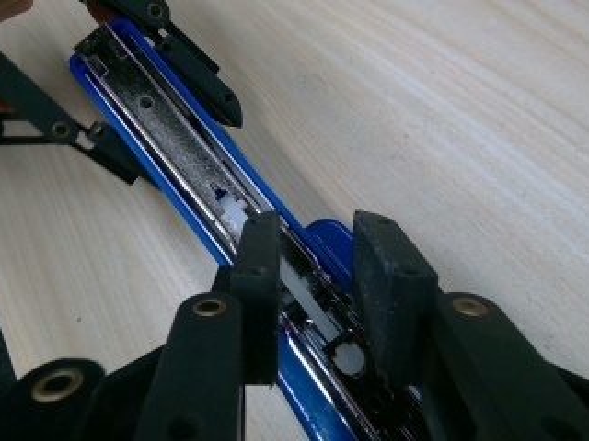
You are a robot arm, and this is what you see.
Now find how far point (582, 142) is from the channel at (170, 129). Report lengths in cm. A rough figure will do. The channel at (170, 129) and point (582, 142) sit about 13 cm from each other.
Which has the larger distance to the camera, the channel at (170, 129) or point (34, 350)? Of the channel at (170, 129) and point (34, 350), the more distant from the viewpoint is point (34, 350).
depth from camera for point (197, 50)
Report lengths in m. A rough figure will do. Point (197, 50) is at a depth of 0.15 m.
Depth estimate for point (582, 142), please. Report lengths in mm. Point (582, 142) lies at roughly 137 mm from the camera.
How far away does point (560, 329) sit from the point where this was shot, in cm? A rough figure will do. Relative to the camera, point (560, 329) sits at a depth of 12 cm.
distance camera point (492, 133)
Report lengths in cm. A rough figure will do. Point (492, 133) has a depth from the camera of 15 cm.
